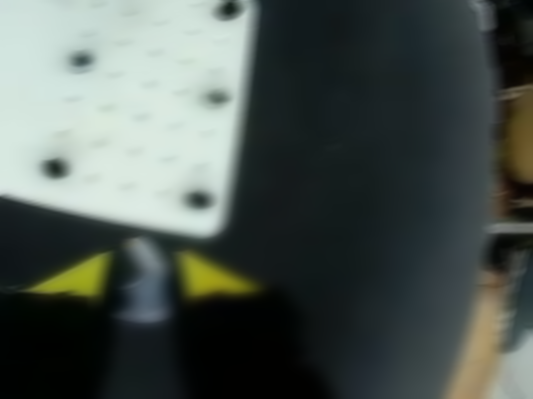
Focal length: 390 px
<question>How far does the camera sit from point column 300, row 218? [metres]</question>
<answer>About 0.266m.</answer>
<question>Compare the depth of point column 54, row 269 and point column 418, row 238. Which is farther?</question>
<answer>Point column 418, row 238.</answer>
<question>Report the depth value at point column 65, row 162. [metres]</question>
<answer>About 0.180m.</answer>
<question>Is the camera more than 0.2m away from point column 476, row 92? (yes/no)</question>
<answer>Yes.</answer>
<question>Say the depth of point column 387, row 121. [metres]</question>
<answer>About 0.311m.</answer>
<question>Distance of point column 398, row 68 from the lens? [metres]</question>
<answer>About 0.321m.</answer>
